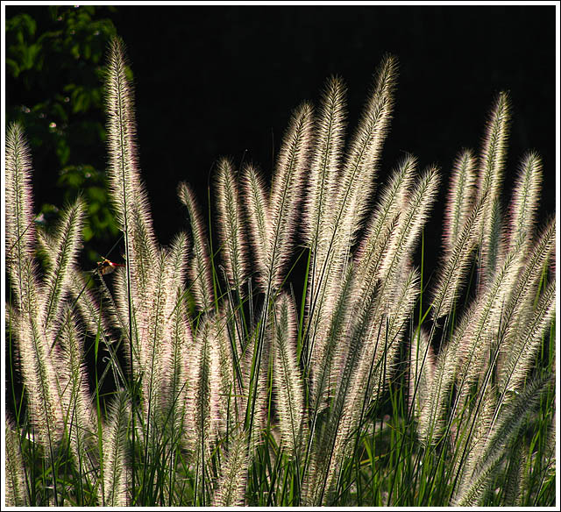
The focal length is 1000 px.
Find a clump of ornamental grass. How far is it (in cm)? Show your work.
Location: (281, 350)
Edges: (10, 350), (553, 310)
Size in the image = sqrt((553 - 10)^2 + (350 - 310)^2) = 544 px
Physical size: about 55.0 cm
Depth = focal length * physical size / size in the image = 1000 * 55.0 / 544 = 101.1 cm
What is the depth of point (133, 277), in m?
1.000
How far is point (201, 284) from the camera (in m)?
1.043
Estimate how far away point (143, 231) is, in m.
1.003
